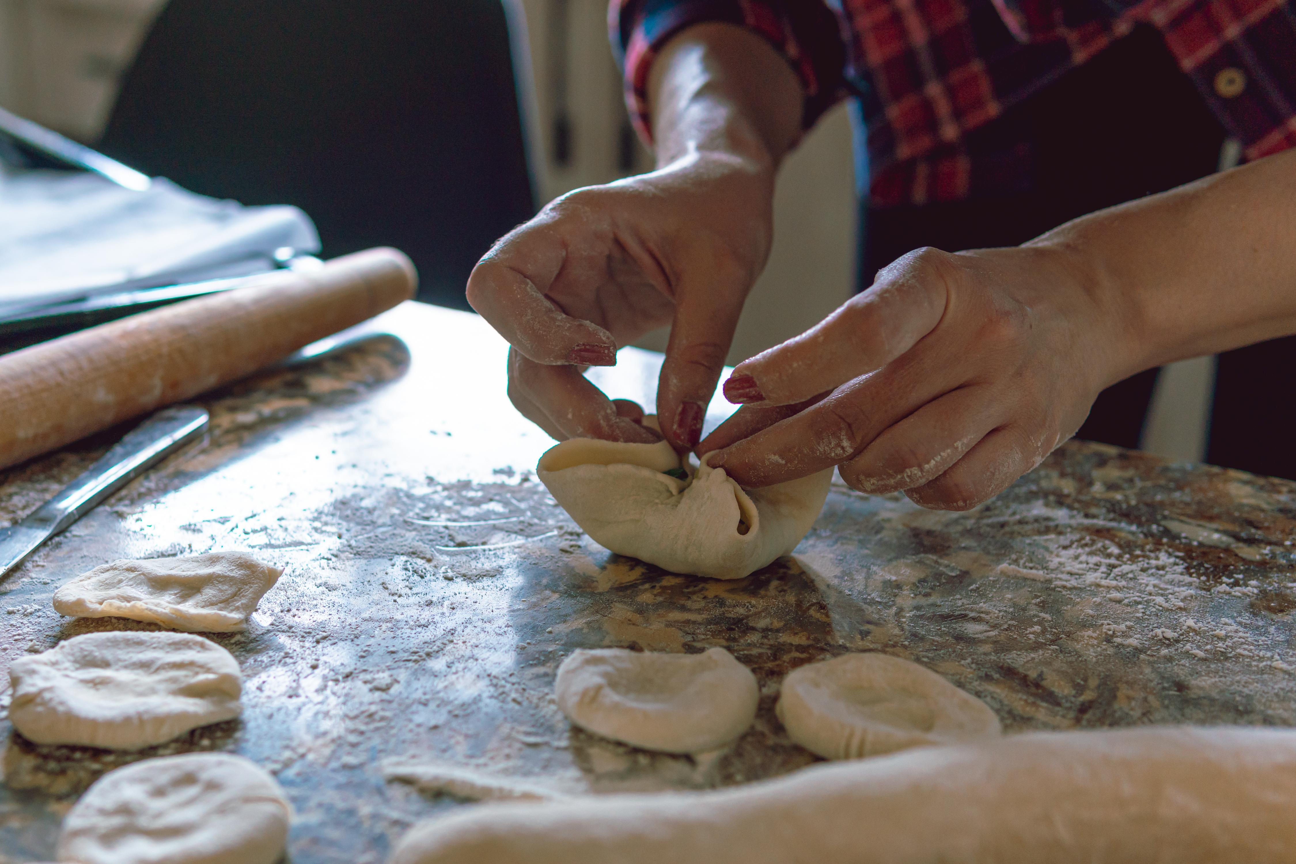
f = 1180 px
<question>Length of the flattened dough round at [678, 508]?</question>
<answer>around 95 millimetres</answer>
